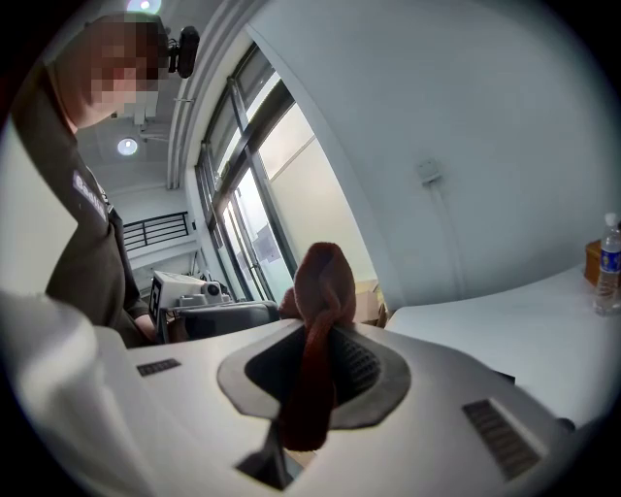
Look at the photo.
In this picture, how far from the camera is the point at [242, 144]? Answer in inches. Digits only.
55.9
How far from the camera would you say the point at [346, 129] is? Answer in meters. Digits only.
0.566
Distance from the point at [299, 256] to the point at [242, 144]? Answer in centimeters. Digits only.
149.8
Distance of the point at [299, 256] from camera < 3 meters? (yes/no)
Yes
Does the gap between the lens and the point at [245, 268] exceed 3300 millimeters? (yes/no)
No
